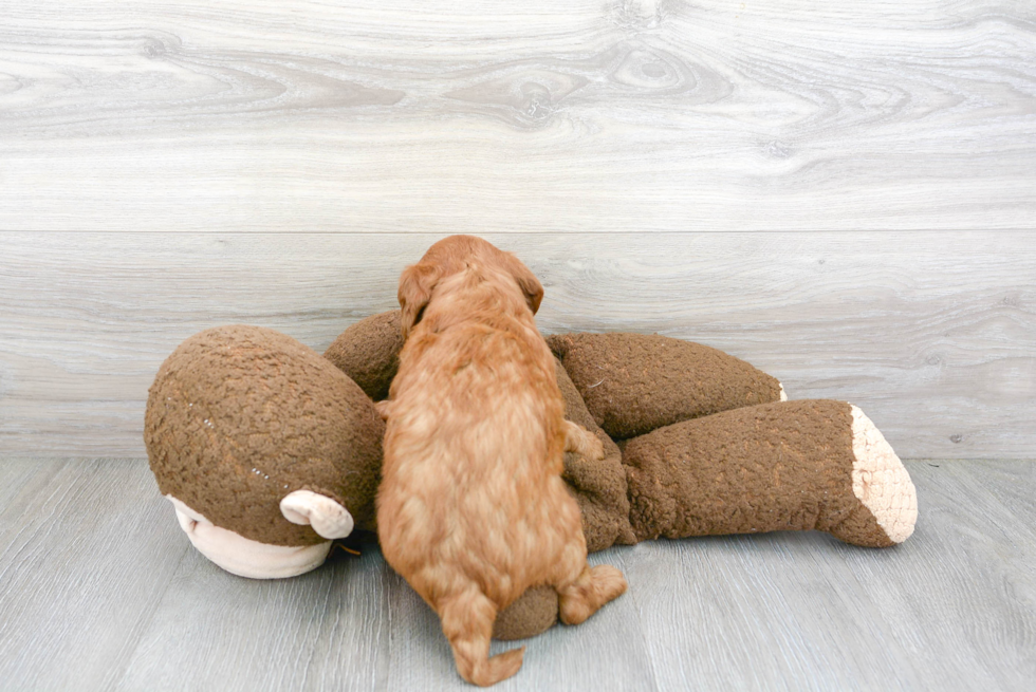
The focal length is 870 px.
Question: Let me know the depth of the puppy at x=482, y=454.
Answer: 58.4 centimeters

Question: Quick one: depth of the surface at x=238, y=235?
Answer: 78.9 centimeters

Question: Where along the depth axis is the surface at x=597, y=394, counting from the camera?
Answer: 76.8 centimeters

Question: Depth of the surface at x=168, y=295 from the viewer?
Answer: 80.6 centimeters

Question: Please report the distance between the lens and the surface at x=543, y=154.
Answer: 77.6 centimeters

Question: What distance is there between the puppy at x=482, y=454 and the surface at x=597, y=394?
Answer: 20.9 centimeters

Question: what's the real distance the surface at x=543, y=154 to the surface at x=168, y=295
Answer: 37.1 centimeters

